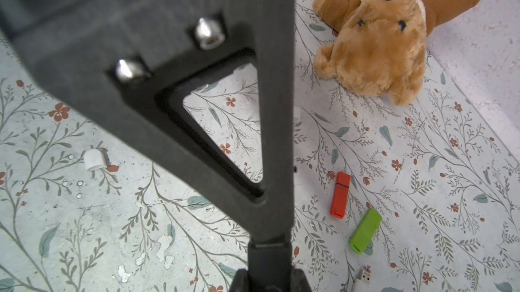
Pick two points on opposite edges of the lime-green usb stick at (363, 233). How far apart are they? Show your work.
Real span ~ 5.9 cm
Edges: (353, 251), (377, 212)
Span in pixels = sqrt((377 - 353)**2 + (251 - 212)**2) = 46 px
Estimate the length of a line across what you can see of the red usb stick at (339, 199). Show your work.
Real span ~ 5.6 cm
Edges: (337, 217), (343, 172)
Span in pixels = sqrt((343 - 337)**2 + (217 - 172)**2) = 45 px
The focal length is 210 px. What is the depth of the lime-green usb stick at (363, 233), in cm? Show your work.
Distance from the camera = focal length * real span / span in pixels = 210 * 5.9 / 46 = 26.9 cm
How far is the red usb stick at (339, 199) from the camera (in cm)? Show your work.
Distance from the camera = focal length * real span / span in pixels = 210 * 5.6 / 45 = 26.1 cm
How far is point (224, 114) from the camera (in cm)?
26.9
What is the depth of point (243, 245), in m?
0.231
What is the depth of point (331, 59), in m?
0.295
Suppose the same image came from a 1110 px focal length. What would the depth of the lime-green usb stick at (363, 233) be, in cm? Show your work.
Distance from the camera = focal length * real span / span in pixels = 1110 * 5.9 / 46 = 142.4 cm
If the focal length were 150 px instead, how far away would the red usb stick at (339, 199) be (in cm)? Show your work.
Distance from the camera = focal length * real span / span in pixels = 150 * 5.6 / 45 = 18.7 cm
